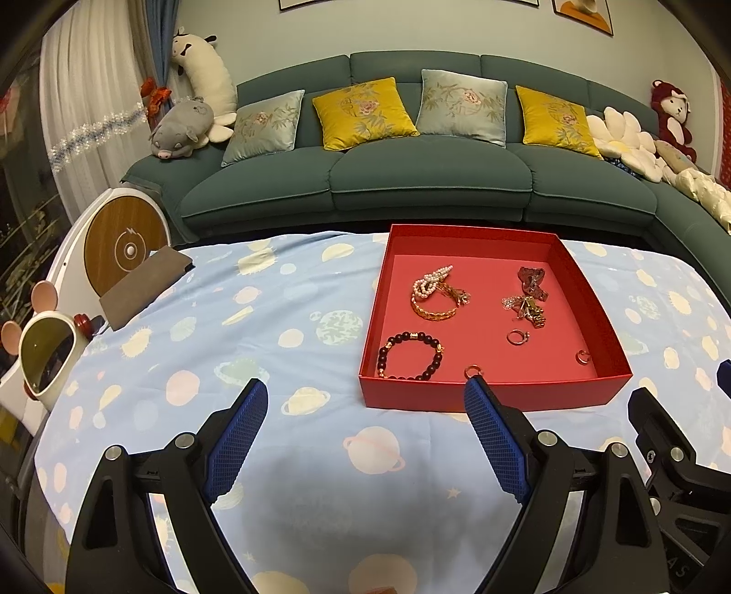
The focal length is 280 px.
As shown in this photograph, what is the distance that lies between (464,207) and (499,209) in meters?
0.138

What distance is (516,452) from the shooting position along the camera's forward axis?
6.4 centimetres

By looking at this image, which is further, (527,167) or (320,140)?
(320,140)

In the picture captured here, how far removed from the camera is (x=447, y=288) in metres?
0.327

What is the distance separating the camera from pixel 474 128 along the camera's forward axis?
99.2cm

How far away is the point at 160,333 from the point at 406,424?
35.7 centimetres

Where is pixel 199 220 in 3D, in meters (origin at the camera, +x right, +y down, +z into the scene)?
(-0.713, -0.372, 1.017)

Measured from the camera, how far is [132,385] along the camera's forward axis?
261 mm

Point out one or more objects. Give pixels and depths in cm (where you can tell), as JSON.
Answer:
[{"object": "pearl strand", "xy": [432, 280]}, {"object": "shallow red box", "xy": [544, 395], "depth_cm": 18.4}, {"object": "dark bead bracelet", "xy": [410, 357]}, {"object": "watch", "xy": [537, 314], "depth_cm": 27.7}, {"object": "grey pouch", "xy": [146, 285], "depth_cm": 40.7}, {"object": "gold chain bracelet", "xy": [434, 307]}]

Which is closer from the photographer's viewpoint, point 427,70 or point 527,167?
point 527,167

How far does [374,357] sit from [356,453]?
0.088m

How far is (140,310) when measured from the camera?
0.370m

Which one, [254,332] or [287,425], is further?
[254,332]

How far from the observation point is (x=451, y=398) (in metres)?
0.204

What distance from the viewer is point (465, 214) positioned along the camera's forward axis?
3.024 feet

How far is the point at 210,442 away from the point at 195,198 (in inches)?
49.26

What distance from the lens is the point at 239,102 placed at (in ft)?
4.115

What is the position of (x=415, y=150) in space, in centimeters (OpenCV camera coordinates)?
(17.6, -57.1, 90.7)
